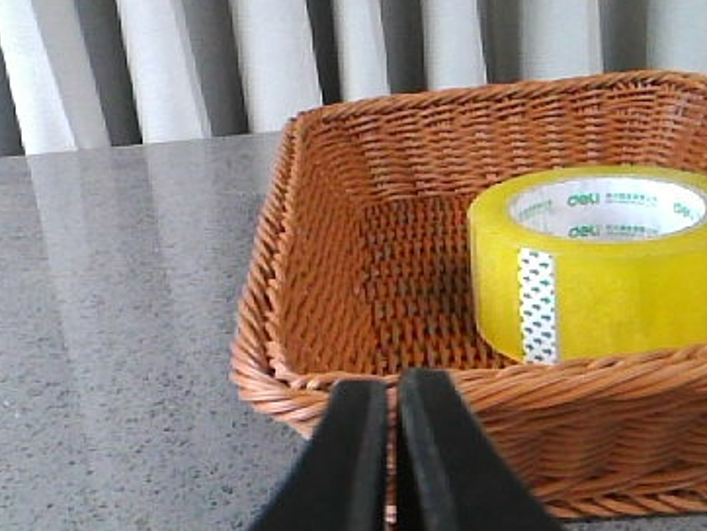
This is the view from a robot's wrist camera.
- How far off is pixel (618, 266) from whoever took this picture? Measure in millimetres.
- 323mm
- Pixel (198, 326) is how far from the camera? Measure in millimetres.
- 450mm
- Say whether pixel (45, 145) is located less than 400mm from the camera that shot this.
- No
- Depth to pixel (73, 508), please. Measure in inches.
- 13.2in
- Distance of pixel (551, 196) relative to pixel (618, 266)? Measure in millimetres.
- 88mm
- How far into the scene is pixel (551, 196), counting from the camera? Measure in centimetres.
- 40.5cm
